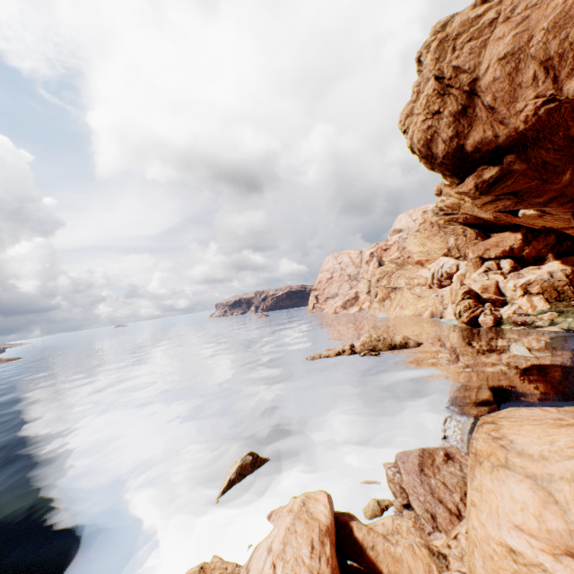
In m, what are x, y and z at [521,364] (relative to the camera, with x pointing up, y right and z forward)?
(-7.91, 23.90, 29.25)

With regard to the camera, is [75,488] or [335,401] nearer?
[75,488]

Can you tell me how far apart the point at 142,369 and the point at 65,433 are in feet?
95.0

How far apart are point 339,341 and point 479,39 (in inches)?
1759

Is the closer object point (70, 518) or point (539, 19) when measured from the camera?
point (70, 518)

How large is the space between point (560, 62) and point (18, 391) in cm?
8351

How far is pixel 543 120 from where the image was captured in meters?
21.1

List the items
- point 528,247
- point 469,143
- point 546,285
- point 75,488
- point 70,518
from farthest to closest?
point 528,247 → point 546,285 → point 469,143 → point 75,488 → point 70,518

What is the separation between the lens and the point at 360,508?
13703 mm

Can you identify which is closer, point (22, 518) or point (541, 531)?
point (541, 531)

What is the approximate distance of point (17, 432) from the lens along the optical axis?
3122 centimetres

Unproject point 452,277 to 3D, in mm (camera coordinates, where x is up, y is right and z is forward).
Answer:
(2274, 39963, 69312)

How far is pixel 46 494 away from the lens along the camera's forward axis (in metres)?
18.7

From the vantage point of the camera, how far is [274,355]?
51.3 m

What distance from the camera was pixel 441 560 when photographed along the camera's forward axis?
5633mm

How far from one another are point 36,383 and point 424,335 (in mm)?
76151

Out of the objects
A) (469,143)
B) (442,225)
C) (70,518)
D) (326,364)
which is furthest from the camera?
(442,225)

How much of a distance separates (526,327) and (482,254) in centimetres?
1929

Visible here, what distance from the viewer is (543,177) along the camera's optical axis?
25078 millimetres

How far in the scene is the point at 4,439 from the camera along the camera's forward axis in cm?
2961

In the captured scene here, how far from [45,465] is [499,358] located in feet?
145

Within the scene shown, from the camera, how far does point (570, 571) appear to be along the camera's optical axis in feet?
11.3

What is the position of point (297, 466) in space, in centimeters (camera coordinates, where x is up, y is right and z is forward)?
(-1110, 64, 1772)
